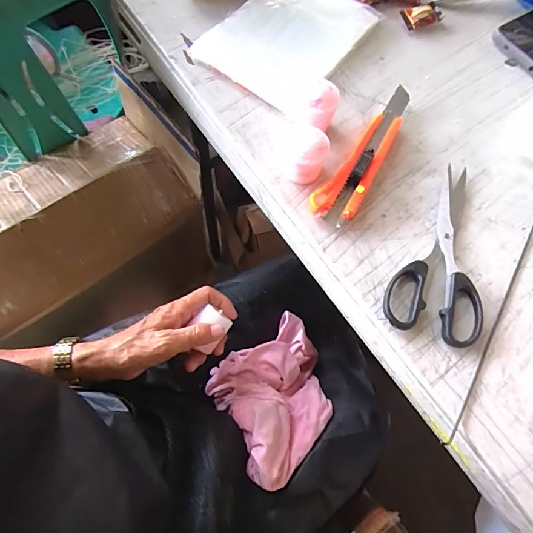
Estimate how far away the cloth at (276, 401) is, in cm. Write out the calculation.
Edges: (226, 356), (289, 481)
Physical span parallel to the image plane ~ 16.1 cm
Span in the image = sqrt((289 - 226)**2 + (481 - 356)**2) = 140 px
Focal length ~ 390 px
Depth = focal length * physical span / span in the image = 390 * 16.1 / 140 = 44.9 cm
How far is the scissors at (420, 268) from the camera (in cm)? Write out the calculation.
Edges: (446, 172), (481, 331)
Physical span parallel to the image plane ~ 14.4 cm
Span in the image = sqrt((481 - 446)**2 + (331 - 172)**2) = 163 px
Depth = focal length * physical span / span in the image = 390 * 14.4 / 163 = 34.5 cm
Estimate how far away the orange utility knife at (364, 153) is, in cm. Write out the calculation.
Edges: (409, 94), (312, 214)
Physical span parallel to the image plane ~ 14.7 cm
Span in the image = sqrt((409 - 312)**2 + (214 - 94)**2) = 154 px
Depth = focal length * physical span / span in the image = 390 * 14.7 / 154 = 37.2 cm
